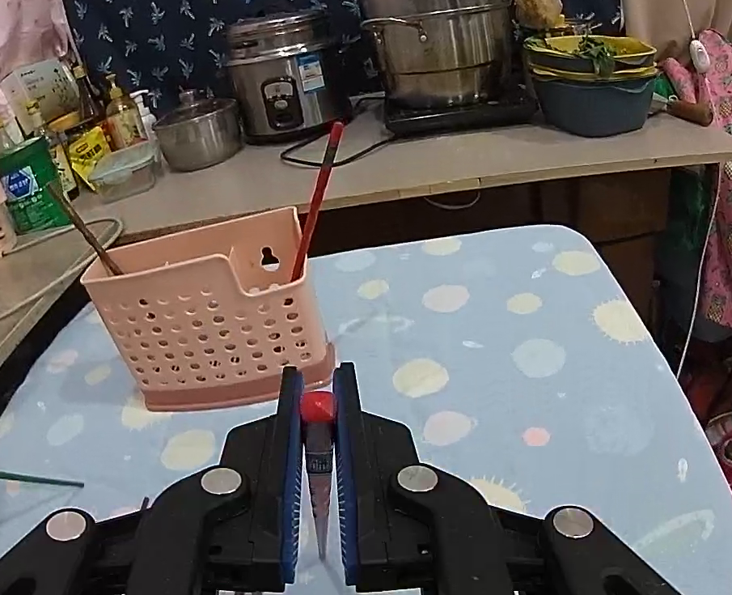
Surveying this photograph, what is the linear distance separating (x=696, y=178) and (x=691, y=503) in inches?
28.86

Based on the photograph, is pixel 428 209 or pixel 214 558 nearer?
pixel 214 558

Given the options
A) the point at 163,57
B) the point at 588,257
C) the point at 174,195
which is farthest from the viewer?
the point at 163,57

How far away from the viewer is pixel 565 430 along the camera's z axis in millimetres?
339

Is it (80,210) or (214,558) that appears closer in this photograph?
(214,558)

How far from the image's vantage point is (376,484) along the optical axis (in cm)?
7.9

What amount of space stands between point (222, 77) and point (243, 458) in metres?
1.307

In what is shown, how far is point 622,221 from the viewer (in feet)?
2.663

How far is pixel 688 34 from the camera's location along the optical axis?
0.864m

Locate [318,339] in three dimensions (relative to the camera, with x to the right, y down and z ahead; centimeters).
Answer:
(-4.0, 3.5, 41.8)

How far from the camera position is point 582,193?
0.781 meters

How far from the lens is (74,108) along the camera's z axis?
3.669 ft

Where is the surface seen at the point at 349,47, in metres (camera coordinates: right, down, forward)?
(-0.033, -0.610, 1.123)

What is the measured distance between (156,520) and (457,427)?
325 millimetres

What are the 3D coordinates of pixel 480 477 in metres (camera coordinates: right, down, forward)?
(0.079, 0.123, 0.324)

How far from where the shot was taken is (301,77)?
0.900m

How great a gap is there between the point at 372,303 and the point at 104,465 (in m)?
0.310

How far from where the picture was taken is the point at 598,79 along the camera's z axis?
0.652 meters

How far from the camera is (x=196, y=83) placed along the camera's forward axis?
3.953 ft

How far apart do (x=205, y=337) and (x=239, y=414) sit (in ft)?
0.249

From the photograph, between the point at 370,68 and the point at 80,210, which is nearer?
the point at 80,210

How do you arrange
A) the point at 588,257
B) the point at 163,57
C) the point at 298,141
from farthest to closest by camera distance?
1. the point at 163,57
2. the point at 298,141
3. the point at 588,257

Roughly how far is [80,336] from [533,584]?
0.638 m
